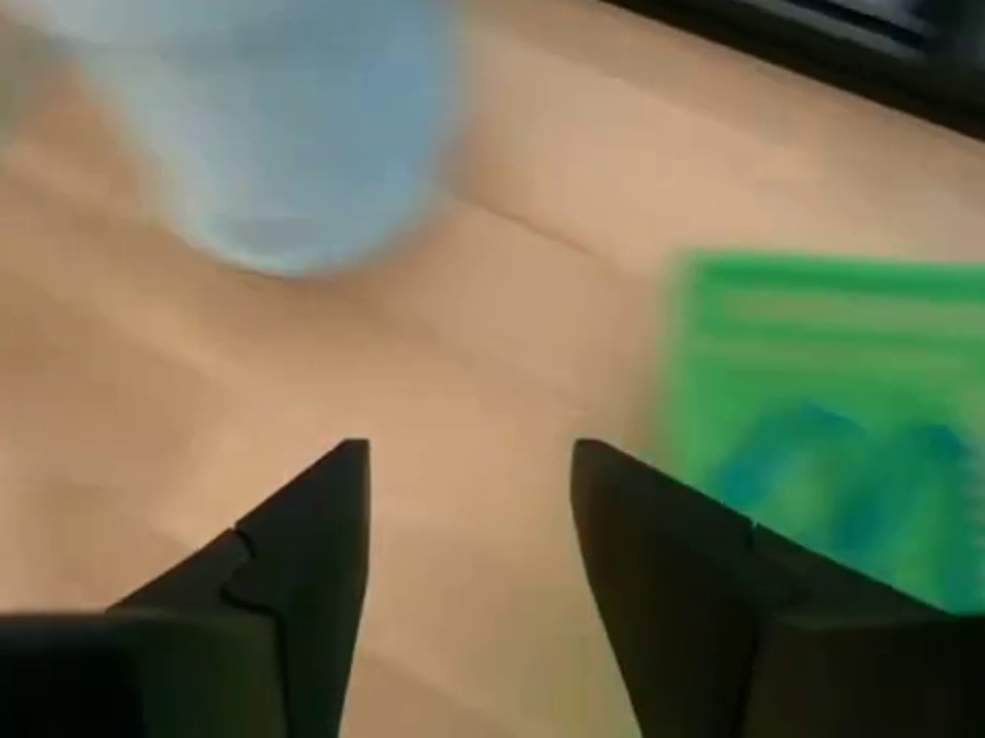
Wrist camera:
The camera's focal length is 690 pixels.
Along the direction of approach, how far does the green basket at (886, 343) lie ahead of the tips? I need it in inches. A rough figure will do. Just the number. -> 3
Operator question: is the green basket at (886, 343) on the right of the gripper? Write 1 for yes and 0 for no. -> 1
